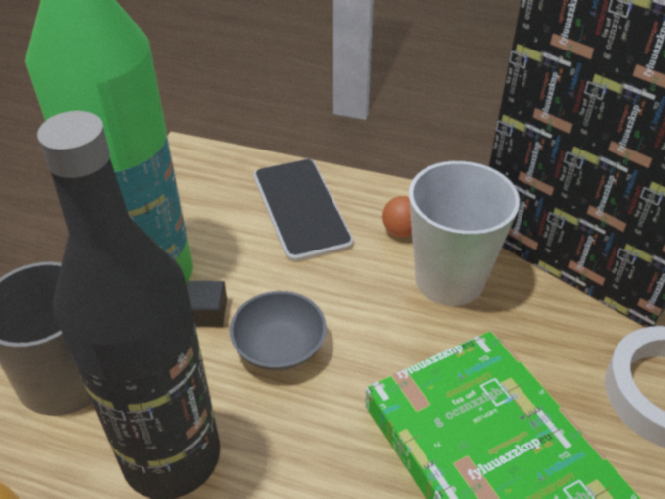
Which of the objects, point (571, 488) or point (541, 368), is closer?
point (571, 488)

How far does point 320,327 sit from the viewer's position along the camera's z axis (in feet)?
2.012

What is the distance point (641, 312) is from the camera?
63.3 centimetres

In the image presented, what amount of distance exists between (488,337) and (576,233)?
0.413 ft

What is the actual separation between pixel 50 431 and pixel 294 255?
0.856ft

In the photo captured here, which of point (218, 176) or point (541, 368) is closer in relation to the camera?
point (541, 368)

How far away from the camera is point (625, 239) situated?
60.3 centimetres

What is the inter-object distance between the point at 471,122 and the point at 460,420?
1.978m

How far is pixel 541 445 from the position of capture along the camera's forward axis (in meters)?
0.529

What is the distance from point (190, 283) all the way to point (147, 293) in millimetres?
248

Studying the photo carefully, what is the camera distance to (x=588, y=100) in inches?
21.92

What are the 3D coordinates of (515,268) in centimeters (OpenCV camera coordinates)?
(17.2, 1.8, 68.9)

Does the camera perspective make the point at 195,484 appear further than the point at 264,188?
No

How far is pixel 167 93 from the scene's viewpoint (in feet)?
8.300

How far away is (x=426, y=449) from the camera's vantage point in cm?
52.6

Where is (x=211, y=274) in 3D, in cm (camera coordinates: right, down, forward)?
(-11.5, 2.4, 68.3)

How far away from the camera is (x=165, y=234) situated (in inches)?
24.20
